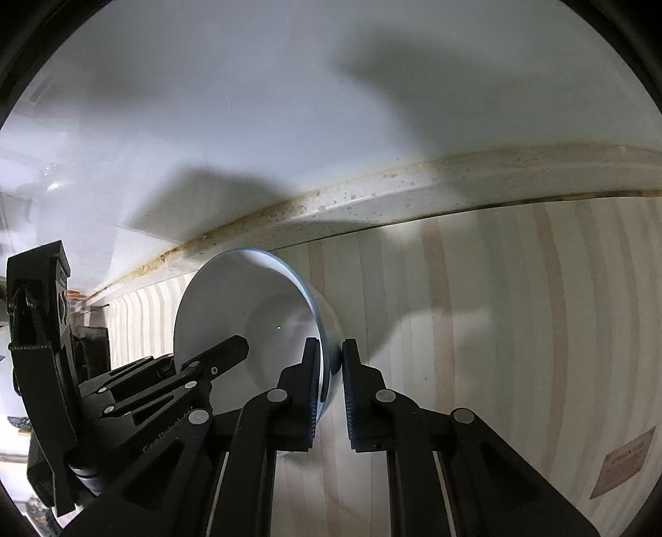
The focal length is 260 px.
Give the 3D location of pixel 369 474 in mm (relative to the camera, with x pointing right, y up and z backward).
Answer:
(31, -144, -142)

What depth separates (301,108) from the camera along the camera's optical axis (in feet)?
0.268

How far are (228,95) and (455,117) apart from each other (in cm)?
9.4

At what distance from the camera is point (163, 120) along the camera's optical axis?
0.234 ft

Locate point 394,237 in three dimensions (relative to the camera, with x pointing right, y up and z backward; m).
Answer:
(0.045, 0.027, -0.159)

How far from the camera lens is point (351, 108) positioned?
8.3cm

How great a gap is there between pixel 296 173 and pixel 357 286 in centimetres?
8.3

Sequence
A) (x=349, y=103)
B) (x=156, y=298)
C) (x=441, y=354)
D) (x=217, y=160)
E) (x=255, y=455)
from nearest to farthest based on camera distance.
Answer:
1. (x=255, y=455)
2. (x=349, y=103)
3. (x=217, y=160)
4. (x=441, y=354)
5. (x=156, y=298)

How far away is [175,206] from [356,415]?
170 millimetres

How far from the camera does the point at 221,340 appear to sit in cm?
17.2

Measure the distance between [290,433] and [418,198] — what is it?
13.2 centimetres

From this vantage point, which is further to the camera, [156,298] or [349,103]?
[156,298]

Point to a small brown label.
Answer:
[624,463]

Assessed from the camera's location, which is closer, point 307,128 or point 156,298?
point 307,128

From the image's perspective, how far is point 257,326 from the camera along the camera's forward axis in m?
0.182

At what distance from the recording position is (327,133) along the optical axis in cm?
9.9

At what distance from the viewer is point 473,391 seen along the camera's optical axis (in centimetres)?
12.3

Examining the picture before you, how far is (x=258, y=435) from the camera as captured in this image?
55mm
